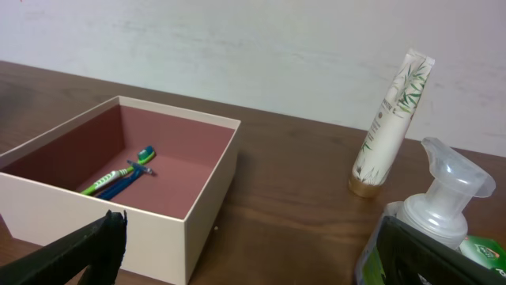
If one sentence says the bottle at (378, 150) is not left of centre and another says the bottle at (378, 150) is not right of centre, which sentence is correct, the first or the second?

the first

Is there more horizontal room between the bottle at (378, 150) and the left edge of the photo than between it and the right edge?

yes

